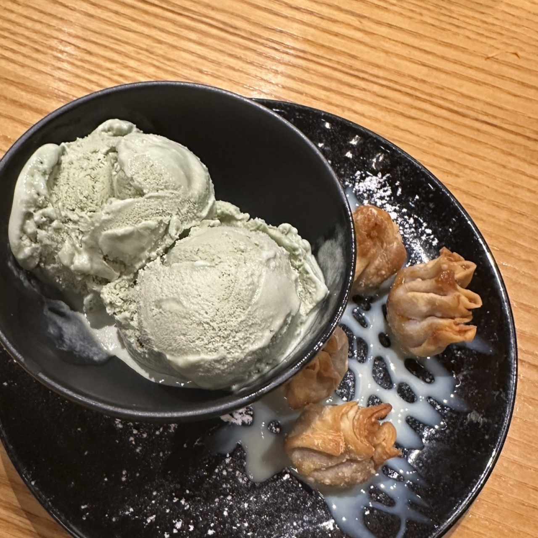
width of the fried dumpling near column 341, row 443 in scene	3.8 cm
width of the matcha ice cream scoop near column 219, row 301	6.5 cm
3D distance between the matcha ice cream scoop near column 219, row 301 and the fried dumpling near column 341, row 443	7.0 cm
